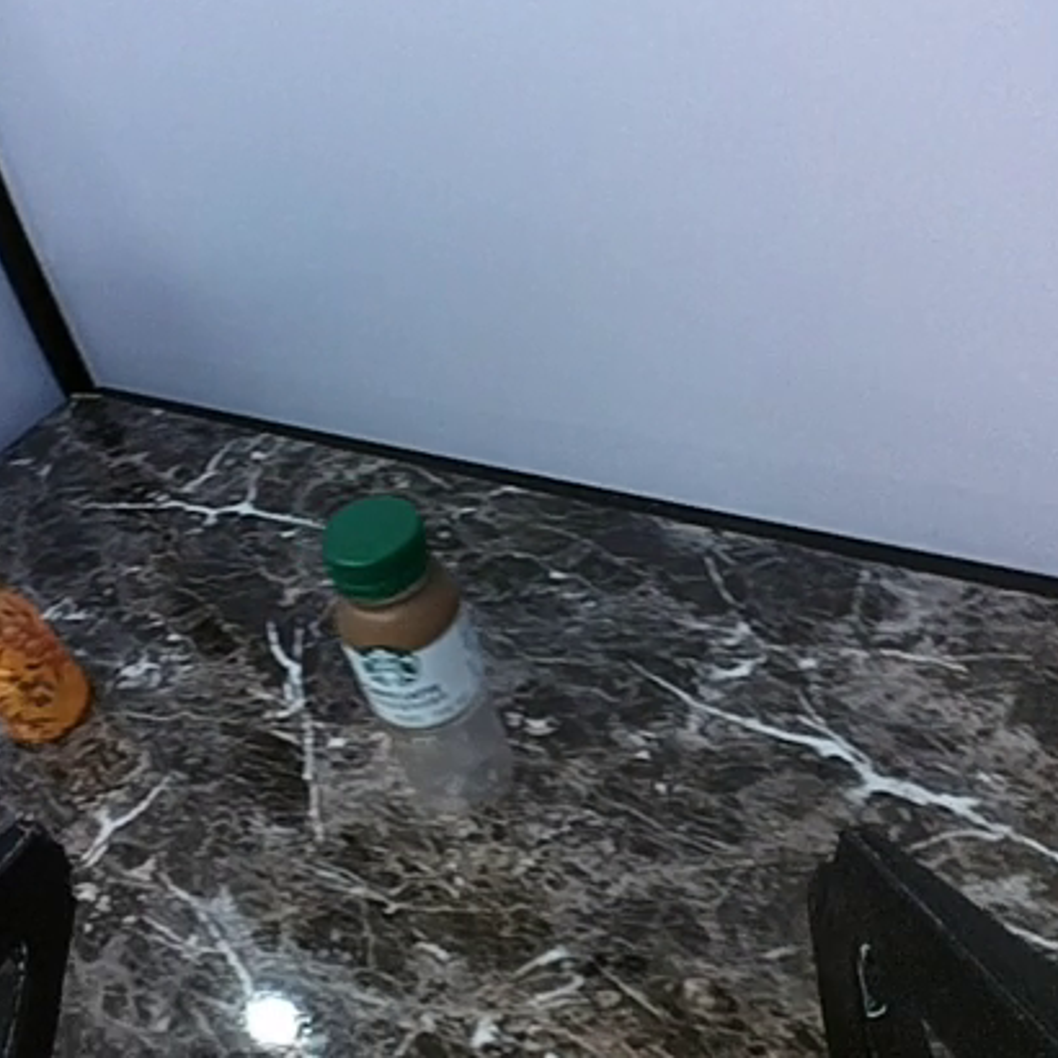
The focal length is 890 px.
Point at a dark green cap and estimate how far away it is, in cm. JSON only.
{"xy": [372, 540], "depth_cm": 32.1}
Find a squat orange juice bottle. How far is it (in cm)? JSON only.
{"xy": [11, 659], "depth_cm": 45.7}
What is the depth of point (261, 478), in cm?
68.0
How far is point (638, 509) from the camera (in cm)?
57.2
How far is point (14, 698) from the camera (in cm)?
46.6
